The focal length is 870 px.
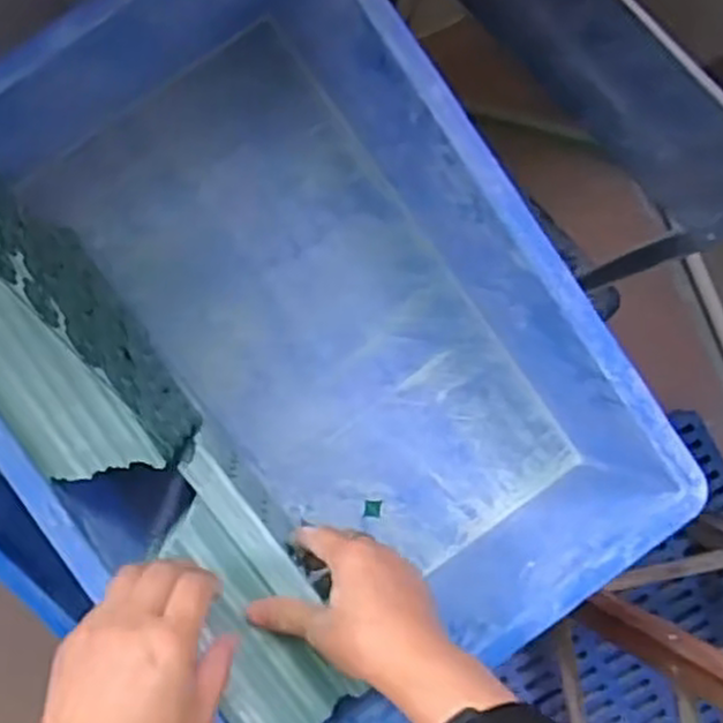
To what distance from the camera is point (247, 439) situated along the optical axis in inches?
26.87

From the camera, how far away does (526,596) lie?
0.57 m

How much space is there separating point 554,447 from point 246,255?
29.1cm

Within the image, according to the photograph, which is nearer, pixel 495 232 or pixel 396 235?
pixel 495 232

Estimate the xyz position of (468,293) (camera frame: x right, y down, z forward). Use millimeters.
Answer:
(85, -54, 704)

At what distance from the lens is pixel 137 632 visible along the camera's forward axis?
1.381 ft

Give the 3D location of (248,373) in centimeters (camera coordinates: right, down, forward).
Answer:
(-9.0, 0.9, 68.4)

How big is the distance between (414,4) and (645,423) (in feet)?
2.38

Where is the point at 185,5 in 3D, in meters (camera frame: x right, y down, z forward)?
(-0.116, -0.234, 0.566)

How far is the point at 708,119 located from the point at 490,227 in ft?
0.54

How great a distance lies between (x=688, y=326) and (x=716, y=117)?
0.69 m

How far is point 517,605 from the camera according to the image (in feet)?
1.85

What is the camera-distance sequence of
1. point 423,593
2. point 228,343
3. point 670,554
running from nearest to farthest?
point 423,593
point 228,343
point 670,554

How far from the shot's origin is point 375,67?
0.58 m

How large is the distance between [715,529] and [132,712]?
0.86m

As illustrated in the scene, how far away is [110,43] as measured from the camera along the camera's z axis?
541 mm

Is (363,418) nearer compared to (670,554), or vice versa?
(363,418)

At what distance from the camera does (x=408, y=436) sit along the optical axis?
0.70 meters

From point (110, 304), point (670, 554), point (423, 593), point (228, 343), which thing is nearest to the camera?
point (423, 593)

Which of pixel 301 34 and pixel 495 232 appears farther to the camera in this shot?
pixel 301 34

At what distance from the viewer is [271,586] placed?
0.54 meters

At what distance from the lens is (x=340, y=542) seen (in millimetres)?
532

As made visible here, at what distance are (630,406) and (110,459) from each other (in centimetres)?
32.5
